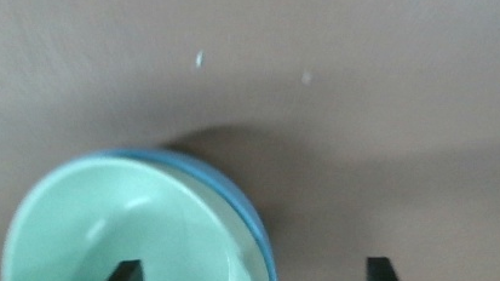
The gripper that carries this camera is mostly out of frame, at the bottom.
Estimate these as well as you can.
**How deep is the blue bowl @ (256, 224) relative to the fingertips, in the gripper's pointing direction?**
Still 4.2 cm.

